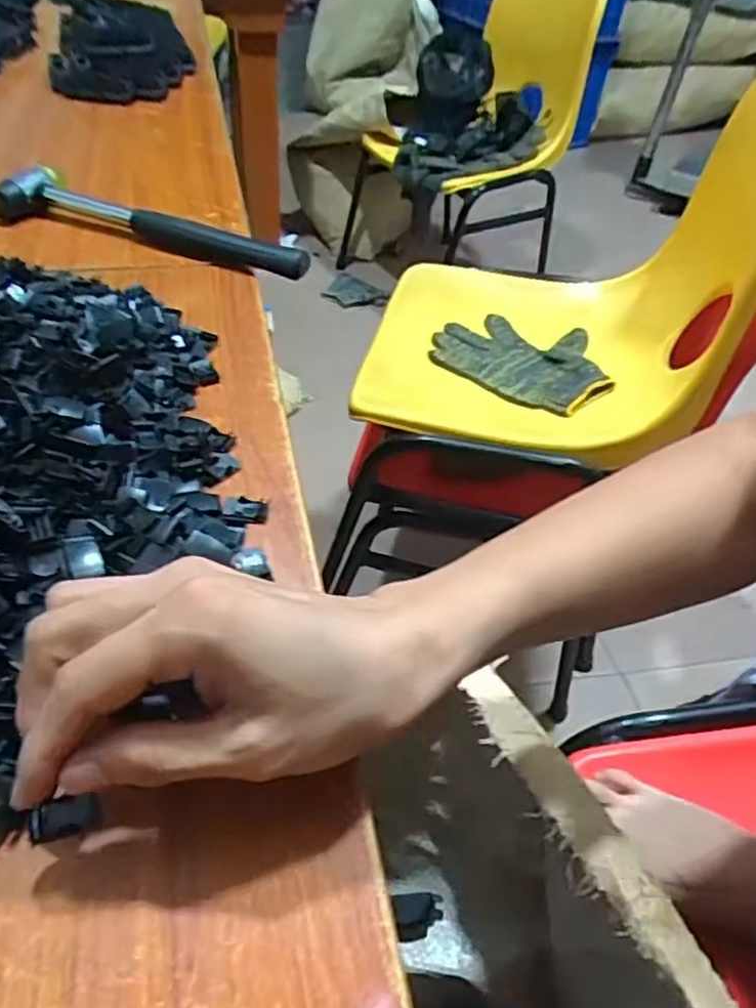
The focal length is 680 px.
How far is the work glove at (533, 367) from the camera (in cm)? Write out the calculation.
Edges: (428, 352), (614, 383)
Physical size ~ 21.3 cm
Size in pixels = sqrt((614 - 428)**2 + (383 - 352)**2) = 189 px
Distance from the camera = focal length * physical size / size in pixels = 680 * 21.3 / 189 = 76.6 cm
